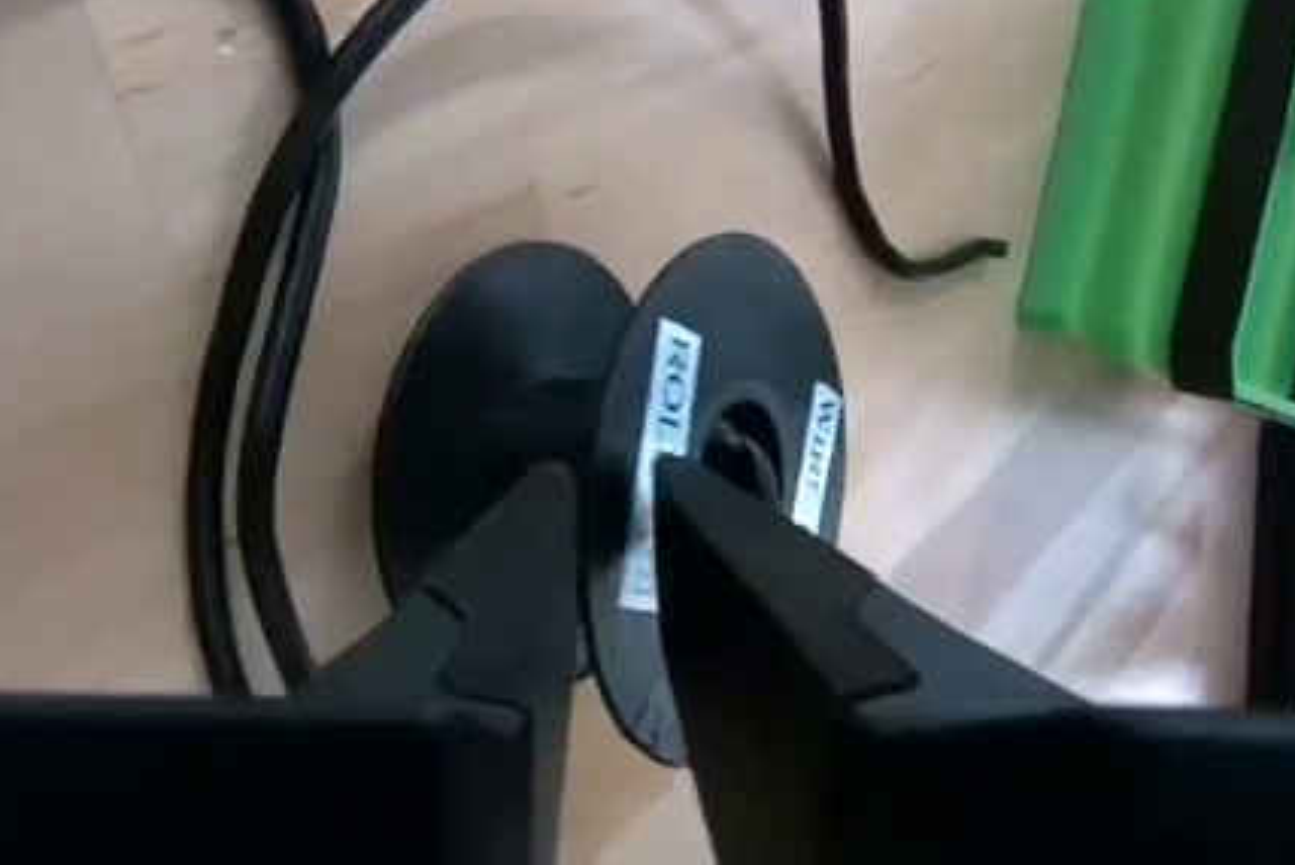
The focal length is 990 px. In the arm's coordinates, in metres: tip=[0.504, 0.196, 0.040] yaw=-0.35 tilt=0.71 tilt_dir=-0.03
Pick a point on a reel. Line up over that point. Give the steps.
Reel: pixel (702, 429)
Spot straight below the gripper: (393, 427)
Gap right in the image: about 0.018 m
Gap up in the image: about 0.004 m
Image right, in the arm's axes = (cos(yaw), sin(yaw)) = (cos(-0.35), sin(-0.35)) = (0.939, -0.343)
Image up, in the arm's axes = (-sin(yaw), cos(yaw)) = (0.343, 0.939)
Move = gap right * image right + gap up * image up = 0.018 * (0.939, -0.343) + 0.004 * (0.343, 0.939) = (0.018, -0.002) m
New position = tip + move = (0.504, 0.196) + (0.018, -0.002) = (0.522, 0.194) m
Length of the move = sqrt(0.018^2 + (-0.002)^2) = 0.018 m
Lined up already (within 0.02 m)? 0.018 < 0.02, so yes
